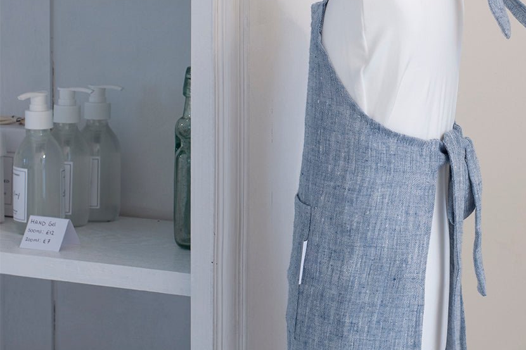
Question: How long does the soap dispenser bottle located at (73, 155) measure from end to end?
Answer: I make the soap dispenser bottle located at (73, 155) about 20 cm.

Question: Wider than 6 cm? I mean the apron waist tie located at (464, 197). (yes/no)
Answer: no

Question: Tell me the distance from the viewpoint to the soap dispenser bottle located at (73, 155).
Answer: 208 cm, roughly.

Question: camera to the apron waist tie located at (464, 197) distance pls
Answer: Estimated at 169 cm.

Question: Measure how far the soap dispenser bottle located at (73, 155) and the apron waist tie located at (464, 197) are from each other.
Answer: The distance is about 65 cm.

